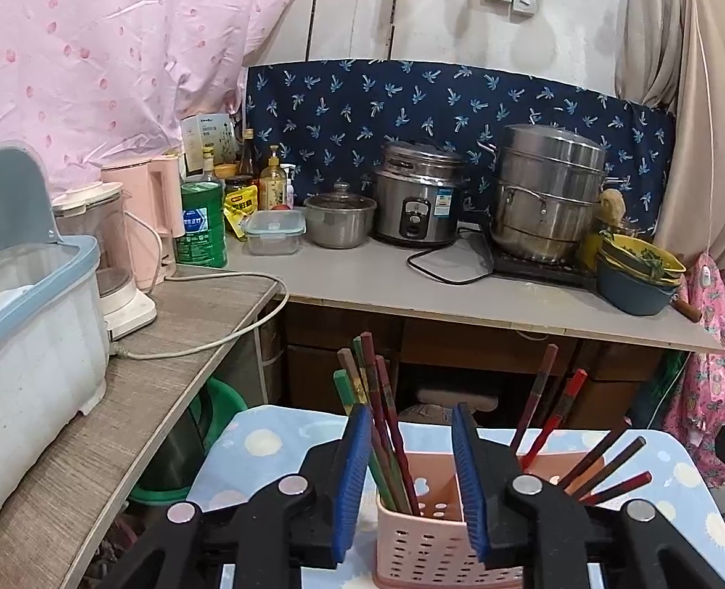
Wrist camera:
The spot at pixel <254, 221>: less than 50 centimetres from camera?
No.

